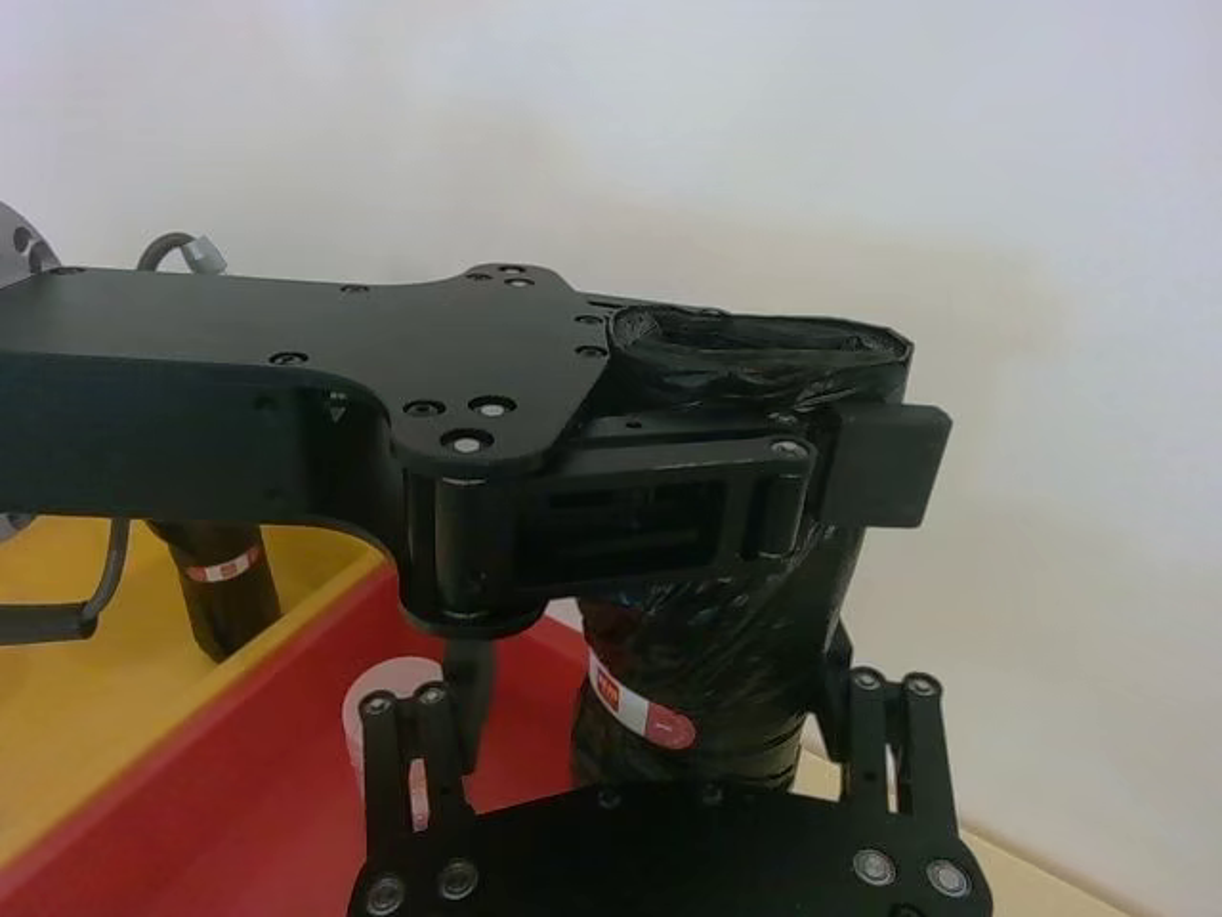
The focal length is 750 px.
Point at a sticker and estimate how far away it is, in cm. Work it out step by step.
Position in the image: (646, 717)
Opposite edges: (591, 676), (690, 745)
Span in pixels = √((690 − 591)² + (745 − 676)²) = 121 px
Actual span ≈ 2.2 cm
Depth = focal length × actual span / span in pixels = 750 × 2.2 / 121 = 13.6 cm
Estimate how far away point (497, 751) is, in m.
0.389
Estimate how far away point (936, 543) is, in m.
0.260
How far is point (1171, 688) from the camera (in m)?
0.239
